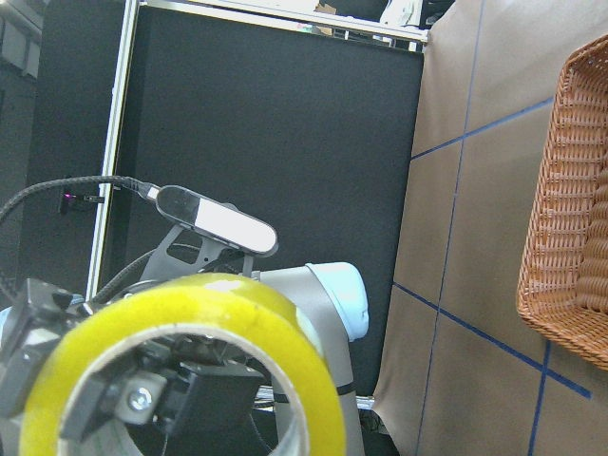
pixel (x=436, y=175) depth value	113.3 cm
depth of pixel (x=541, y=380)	60.9 cm
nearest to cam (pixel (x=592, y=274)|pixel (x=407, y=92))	Pixel (x=592, y=274)
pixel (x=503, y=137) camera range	81.2 cm
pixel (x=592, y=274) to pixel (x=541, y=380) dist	17.8 cm
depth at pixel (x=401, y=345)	122.2 cm
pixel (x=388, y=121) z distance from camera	139.0 cm
